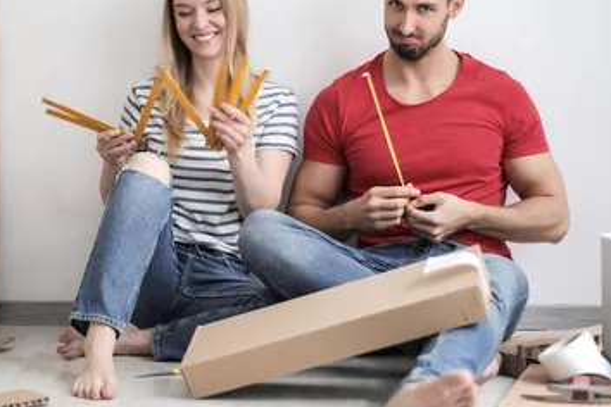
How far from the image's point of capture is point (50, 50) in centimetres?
276

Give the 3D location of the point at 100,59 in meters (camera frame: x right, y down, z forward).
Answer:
(-0.48, -0.34, 2.75)

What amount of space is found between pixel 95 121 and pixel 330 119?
0.54m

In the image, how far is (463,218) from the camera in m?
2.35

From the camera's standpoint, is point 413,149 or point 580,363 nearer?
point 580,363

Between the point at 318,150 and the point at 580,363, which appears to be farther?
the point at 318,150

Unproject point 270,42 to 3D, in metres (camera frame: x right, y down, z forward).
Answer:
(-0.08, -0.37, 2.73)

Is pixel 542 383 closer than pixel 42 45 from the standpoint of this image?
Yes

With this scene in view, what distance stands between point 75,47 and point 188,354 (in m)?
0.97

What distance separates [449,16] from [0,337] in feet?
4.07

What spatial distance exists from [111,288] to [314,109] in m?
0.70

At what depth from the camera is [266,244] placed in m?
2.27

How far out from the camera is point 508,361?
7.50 feet

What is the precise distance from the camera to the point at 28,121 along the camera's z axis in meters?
2.77

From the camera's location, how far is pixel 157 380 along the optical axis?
7.41ft

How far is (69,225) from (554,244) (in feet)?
3.70

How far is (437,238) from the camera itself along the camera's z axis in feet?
7.60

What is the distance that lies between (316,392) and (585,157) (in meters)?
0.96

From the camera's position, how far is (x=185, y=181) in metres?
2.60

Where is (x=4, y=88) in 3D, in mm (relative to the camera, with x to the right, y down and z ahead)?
(-713, -272, 2764)

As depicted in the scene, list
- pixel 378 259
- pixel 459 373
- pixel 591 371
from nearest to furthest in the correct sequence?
pixel 459 373 → pixel 591 371 → pixel 378 259

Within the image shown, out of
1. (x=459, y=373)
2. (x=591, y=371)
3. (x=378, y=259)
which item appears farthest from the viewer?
(x=378, y=259)

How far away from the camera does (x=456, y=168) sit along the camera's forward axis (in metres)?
2.47
